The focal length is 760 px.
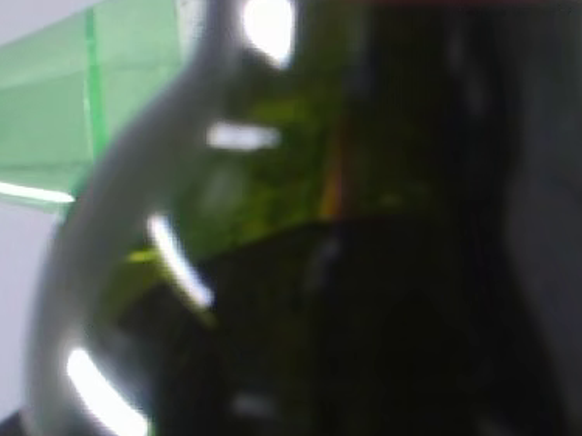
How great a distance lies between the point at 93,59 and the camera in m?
0.169

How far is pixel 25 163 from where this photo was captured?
0.175 m

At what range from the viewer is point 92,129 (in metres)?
0.172

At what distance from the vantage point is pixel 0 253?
45.3 centimetres

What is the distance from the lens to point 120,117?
6.58 inches

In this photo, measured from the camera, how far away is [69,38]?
0.173 meters
